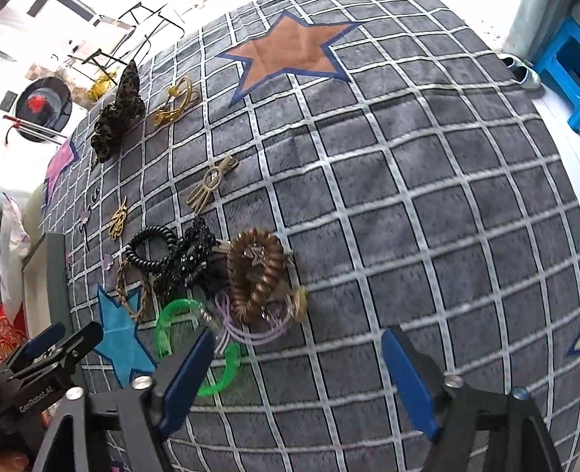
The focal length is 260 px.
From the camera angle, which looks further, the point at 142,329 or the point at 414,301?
the point at 142,329

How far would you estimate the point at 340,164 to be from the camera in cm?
17.2

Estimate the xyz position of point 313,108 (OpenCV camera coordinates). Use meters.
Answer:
(0.017, -0.100, 0.186)

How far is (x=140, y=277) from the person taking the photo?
20.9 cm

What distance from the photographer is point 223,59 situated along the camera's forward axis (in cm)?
23.6

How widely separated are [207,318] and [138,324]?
0.322 ft

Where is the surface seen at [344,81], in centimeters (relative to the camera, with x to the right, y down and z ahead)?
(4.3, -12.7, 18.3)

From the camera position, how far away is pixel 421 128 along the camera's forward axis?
0.16m

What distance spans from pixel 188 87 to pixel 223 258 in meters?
0.19

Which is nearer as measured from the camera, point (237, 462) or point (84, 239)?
point (237, 462)

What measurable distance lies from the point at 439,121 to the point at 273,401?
23.6 centimetres

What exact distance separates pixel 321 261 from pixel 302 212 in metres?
0.04

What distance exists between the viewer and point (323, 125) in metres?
0.18

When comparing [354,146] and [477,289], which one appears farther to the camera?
[354,146]

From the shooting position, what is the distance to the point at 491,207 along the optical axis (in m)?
0.14

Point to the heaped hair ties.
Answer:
(203, 264)

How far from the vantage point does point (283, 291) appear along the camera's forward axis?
6.35 inches

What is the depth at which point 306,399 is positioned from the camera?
15.0 centimetres
